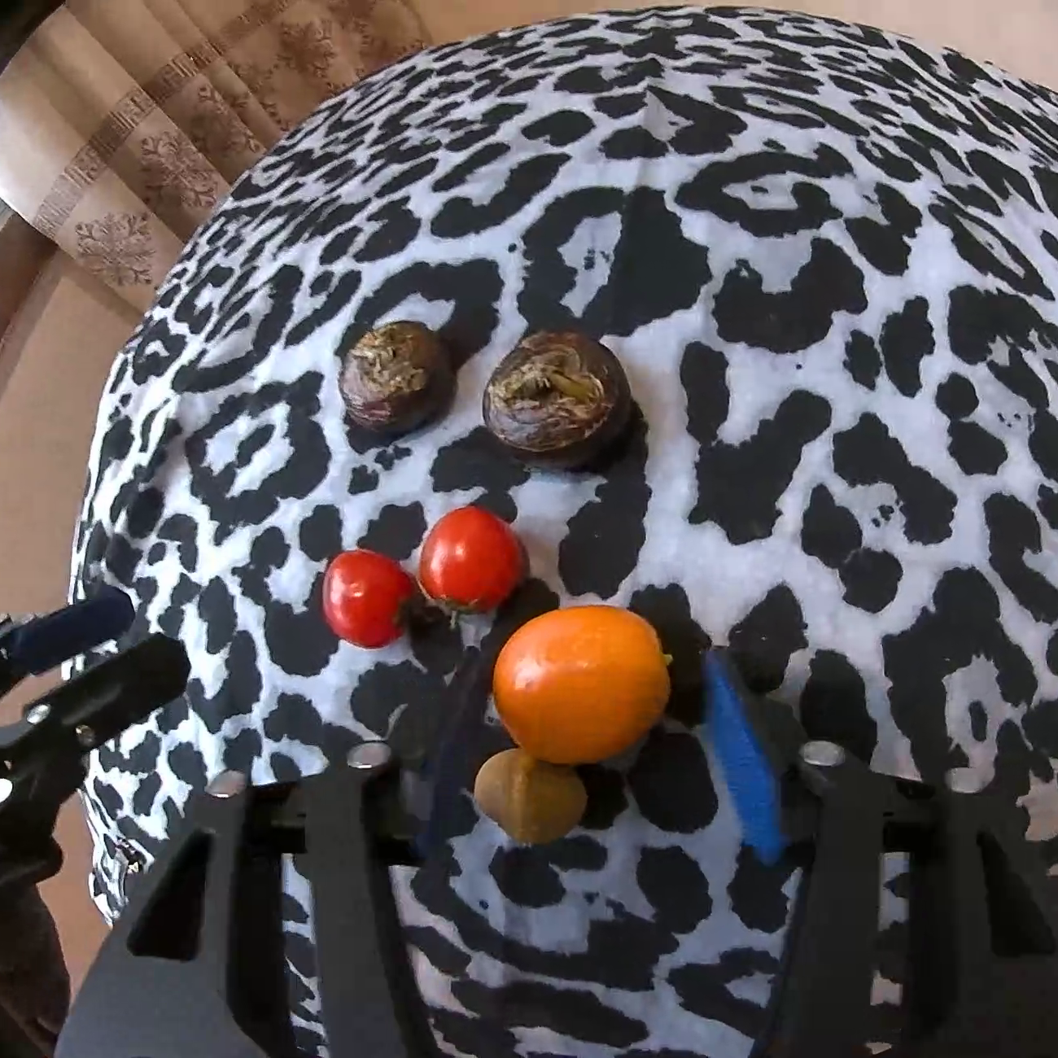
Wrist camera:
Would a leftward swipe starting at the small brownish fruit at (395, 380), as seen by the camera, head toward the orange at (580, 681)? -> no
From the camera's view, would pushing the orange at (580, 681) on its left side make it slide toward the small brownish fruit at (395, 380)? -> no
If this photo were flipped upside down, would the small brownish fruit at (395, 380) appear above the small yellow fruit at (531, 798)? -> no
